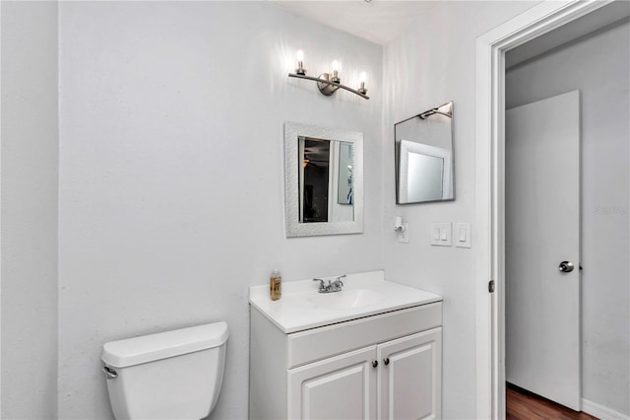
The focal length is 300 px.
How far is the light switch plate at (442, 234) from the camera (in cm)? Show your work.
Edge pixels: (441, 222), (441, 246)
Physical size ≈ 12.8 cm
Apparent size = 246 - 222 = 24 px
Depth = focal length × physical size / apparent size = 300 × 12.8 / 24 = 160.0 cm
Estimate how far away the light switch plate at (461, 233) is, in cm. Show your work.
Edge pixels: (462, 222), (462, 247)
Physical size ≈ 12.7 cm
Apparent size = 247 - 222 = 25 px
Depth = focal length × physical size / apparent size = 300 × 12.7 / 25 = 152.4 cm
